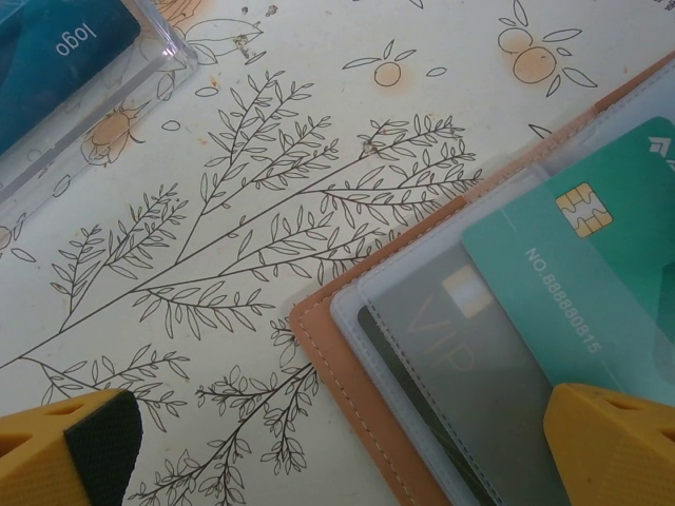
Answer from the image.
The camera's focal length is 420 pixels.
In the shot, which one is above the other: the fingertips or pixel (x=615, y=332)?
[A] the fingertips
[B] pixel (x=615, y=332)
B

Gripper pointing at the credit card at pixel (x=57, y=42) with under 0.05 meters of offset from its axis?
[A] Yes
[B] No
B

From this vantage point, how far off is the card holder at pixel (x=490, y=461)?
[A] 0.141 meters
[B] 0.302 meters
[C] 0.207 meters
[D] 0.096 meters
D

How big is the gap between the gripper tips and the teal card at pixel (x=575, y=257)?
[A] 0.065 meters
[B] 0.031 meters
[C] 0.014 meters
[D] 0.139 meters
A

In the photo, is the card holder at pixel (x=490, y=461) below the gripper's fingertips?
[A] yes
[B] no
A

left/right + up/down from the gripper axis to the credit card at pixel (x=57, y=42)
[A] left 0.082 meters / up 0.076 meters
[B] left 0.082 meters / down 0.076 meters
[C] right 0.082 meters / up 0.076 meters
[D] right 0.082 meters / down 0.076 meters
A

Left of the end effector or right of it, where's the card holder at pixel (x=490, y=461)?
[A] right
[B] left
A

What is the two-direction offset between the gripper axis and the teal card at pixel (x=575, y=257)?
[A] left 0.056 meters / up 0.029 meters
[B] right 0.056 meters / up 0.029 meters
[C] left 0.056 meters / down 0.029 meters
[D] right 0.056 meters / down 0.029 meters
B

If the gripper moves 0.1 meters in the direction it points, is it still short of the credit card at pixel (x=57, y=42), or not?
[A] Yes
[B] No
B

